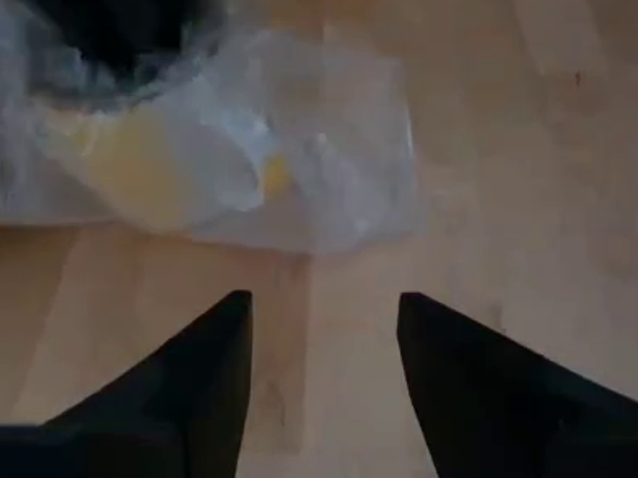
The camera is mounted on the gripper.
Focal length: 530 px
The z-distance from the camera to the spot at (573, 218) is 26.0 cm.
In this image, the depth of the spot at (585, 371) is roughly 21.9 cm.
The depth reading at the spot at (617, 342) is 22.5 cm.
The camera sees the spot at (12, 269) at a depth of 26.5 cm.
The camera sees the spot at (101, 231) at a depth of 27.6 cm.
